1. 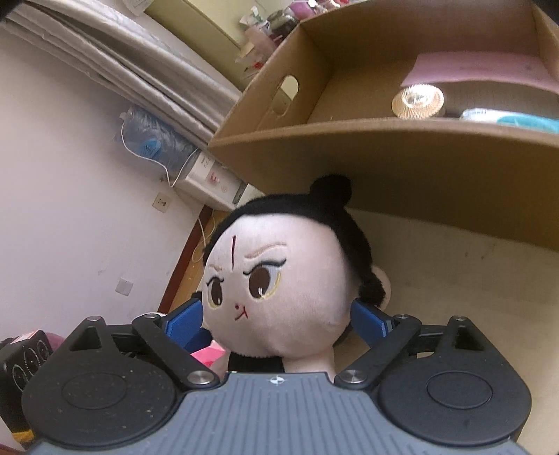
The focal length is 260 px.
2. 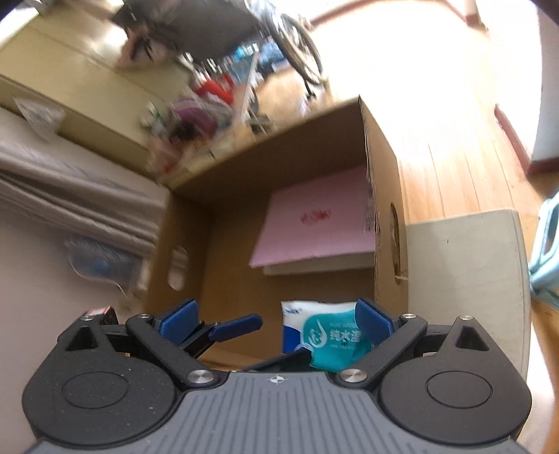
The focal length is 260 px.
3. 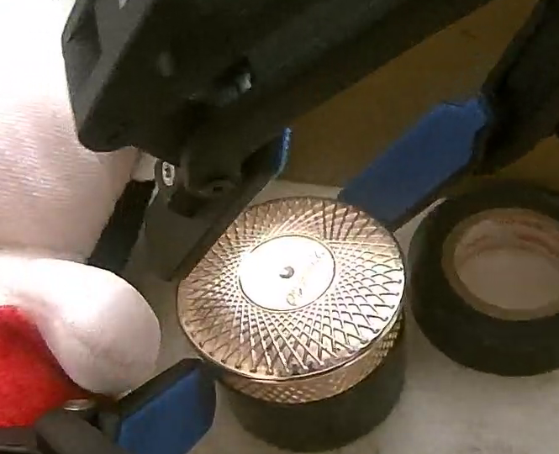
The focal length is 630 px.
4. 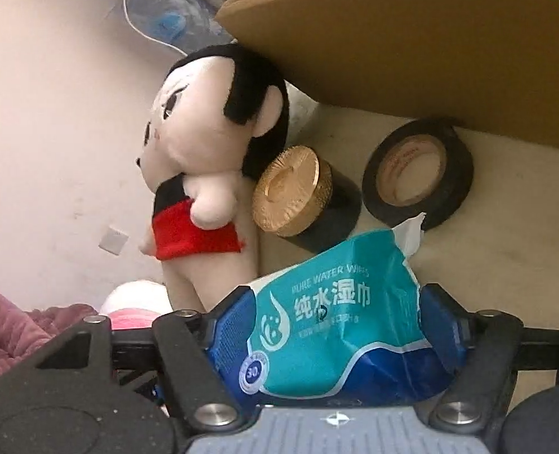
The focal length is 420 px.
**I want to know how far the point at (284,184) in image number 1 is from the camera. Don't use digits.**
eleven inches

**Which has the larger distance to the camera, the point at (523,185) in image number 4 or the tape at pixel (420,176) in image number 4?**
the tape at pixel (420,176) in image number 4

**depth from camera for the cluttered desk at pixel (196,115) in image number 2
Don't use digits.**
thirty-two inches

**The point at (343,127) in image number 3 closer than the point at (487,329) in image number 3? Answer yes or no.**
no

